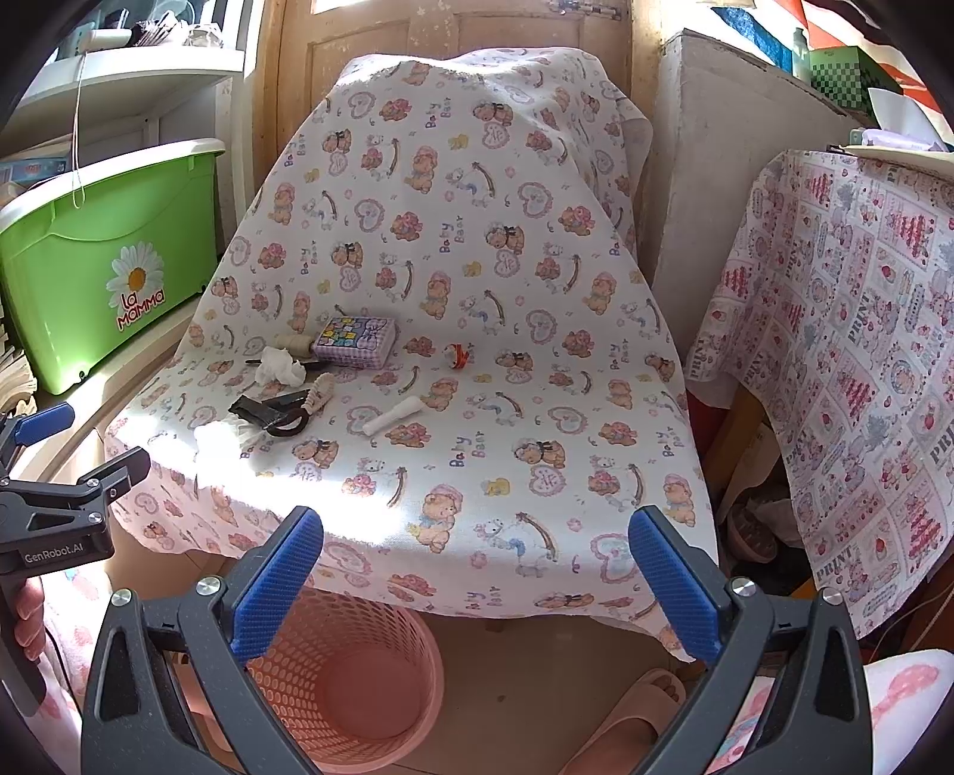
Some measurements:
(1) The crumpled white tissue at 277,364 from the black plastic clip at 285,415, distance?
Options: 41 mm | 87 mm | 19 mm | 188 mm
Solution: 87 mm
